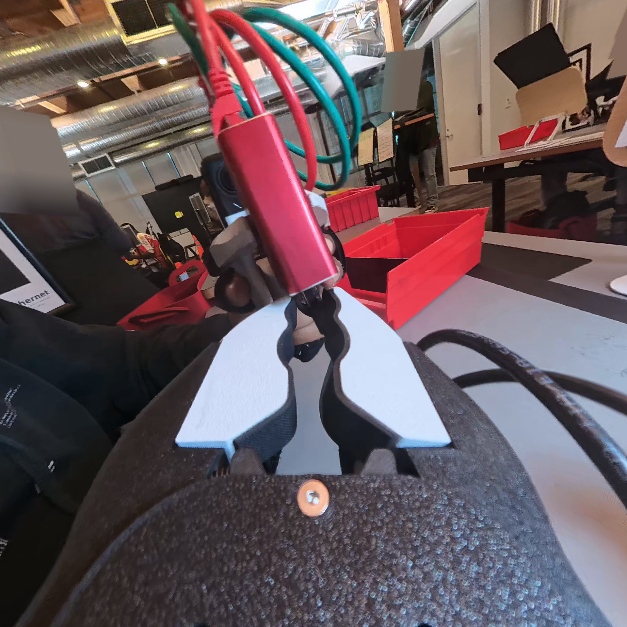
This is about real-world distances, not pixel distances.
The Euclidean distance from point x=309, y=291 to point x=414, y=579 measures 99 millimetres.
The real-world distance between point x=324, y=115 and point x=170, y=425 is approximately 6003 millimetres.
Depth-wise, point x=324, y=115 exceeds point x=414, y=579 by 4784 millimetres.
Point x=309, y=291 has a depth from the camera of 123 millimetres.
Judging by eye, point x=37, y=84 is 2660 millimetres from the camera.
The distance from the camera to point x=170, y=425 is 67 millimetres.
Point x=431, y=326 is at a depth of 394 millimetres.
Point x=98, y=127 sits 4216 millimetres from the camera.
